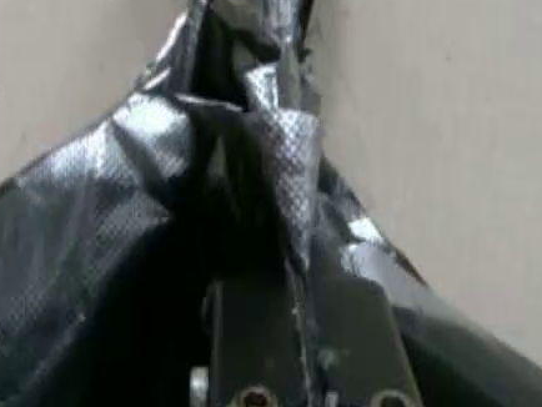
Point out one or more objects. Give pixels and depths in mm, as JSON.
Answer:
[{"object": "trash bag", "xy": [277, 154], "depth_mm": 121}]

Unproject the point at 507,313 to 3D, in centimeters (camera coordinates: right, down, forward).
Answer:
(6.1, 2.1, 15.8)

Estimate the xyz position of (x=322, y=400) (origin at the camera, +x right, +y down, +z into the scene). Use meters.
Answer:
(0.009, 0.025, 0.102)

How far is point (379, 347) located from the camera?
0.110m

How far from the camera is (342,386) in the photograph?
10.2 cm

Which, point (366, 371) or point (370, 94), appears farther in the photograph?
point (370, 94)

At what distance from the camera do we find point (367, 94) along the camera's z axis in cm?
15.8

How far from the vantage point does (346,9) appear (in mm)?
157

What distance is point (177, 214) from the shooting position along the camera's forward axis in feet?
0.415

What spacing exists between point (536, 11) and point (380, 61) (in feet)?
0.128

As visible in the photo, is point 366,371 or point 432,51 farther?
point 432,51

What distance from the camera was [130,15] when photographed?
162 mm

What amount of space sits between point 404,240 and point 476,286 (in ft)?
0.068

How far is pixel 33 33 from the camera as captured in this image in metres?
0.165

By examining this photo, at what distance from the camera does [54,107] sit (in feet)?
0.543
